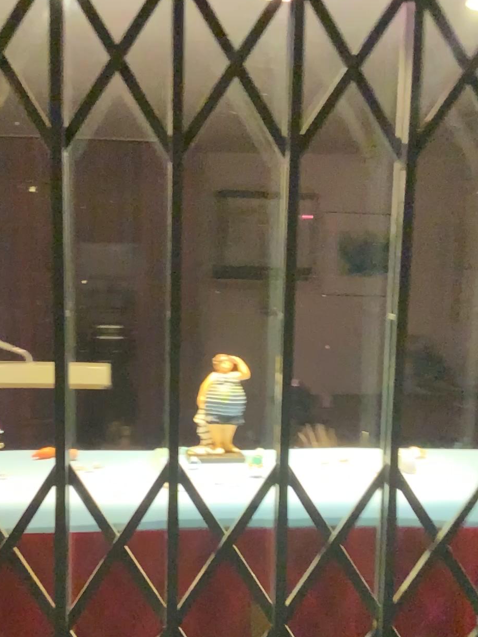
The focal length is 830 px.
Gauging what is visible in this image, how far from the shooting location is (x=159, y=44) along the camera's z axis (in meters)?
2.47

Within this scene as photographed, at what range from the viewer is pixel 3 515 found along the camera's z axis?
112 cm

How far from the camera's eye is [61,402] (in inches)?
39.8

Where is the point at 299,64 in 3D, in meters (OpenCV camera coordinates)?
(0.08, -0.33, 1.10)

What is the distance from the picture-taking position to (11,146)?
403 cm

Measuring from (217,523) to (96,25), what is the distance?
26.5 inches

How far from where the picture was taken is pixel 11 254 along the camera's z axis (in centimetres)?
414

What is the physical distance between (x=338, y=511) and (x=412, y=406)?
326 centimetres

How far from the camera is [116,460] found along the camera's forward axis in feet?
4.24

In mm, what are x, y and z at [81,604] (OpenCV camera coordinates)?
(-224, 407, 1156)

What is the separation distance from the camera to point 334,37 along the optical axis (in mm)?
1101

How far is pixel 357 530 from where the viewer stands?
1.24 metres

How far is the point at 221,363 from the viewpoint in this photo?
1499mm

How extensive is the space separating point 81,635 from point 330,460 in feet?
1.52

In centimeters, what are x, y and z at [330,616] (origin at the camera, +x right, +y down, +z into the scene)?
(13, 43, 119)
